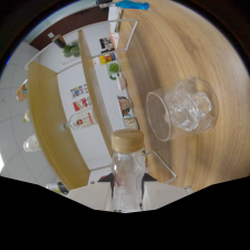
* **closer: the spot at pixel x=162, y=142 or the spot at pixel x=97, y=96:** spot at pixel x=97, y=96
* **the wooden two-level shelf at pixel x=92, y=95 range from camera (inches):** 6.4
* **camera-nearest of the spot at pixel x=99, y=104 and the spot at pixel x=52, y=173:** spot at pixel x=99, y=104
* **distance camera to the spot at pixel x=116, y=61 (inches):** 21.3
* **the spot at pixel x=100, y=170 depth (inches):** 63.7
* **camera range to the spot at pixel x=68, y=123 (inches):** 7.5
